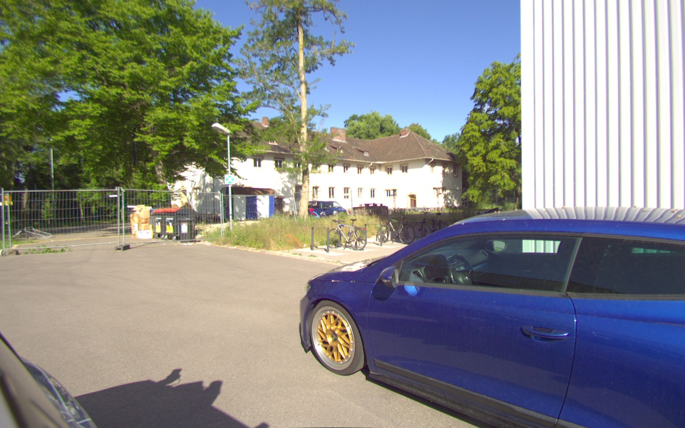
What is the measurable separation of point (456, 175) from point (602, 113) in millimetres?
50426

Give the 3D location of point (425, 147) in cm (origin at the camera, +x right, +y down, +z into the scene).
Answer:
(1306, -949, 5286)

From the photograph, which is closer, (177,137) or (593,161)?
(593,161)

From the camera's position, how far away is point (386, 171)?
52.6 m

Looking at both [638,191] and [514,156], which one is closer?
[638,191]

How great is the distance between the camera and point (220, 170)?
63.2 feet

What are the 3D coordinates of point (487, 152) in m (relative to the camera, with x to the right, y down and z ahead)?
(20.25, -7.87, 47.79)

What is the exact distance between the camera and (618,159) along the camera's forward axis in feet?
17.7

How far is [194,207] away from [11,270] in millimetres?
29739

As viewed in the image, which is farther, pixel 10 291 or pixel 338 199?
pixel 338 199

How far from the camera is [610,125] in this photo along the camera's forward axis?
5.45 m

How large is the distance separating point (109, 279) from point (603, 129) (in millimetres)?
9605

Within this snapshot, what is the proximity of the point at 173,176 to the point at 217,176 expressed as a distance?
3487 millimetres

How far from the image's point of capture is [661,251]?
1715mm

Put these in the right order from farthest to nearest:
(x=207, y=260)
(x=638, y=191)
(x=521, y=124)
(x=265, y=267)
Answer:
(x=207, y=260) > (x=265, y=267) > (x=521, y=124) > (x=638, y=191)

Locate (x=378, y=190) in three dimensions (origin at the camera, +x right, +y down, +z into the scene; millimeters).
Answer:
(6145, -3274, 53299)

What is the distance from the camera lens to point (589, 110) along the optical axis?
5704 millimetres

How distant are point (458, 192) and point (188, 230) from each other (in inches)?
1827

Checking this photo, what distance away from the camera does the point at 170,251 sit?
1338cm

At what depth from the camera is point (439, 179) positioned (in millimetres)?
50125

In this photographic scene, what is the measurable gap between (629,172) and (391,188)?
1848 inches

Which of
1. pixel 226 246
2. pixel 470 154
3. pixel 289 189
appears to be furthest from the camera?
pixel 470 154

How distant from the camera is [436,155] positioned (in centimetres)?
5131
